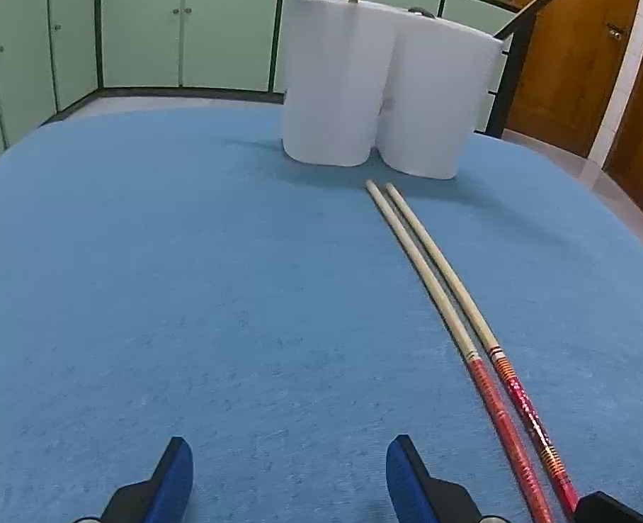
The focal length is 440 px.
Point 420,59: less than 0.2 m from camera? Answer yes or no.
No.
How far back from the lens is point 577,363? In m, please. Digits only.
0.191
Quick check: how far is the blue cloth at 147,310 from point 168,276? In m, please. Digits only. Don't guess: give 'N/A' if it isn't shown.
0.024
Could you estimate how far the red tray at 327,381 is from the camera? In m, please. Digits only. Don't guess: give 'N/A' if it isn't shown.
N/A
